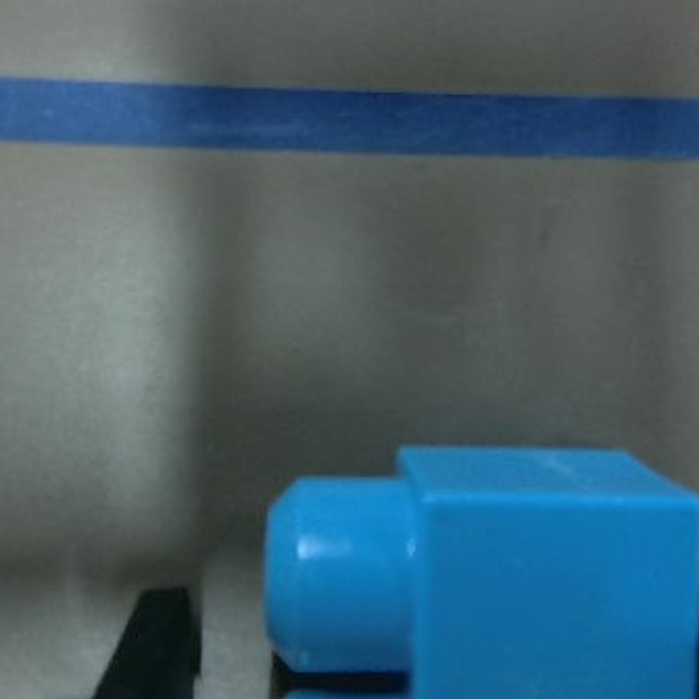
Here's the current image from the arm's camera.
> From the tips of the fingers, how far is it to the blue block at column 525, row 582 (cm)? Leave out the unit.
4.2
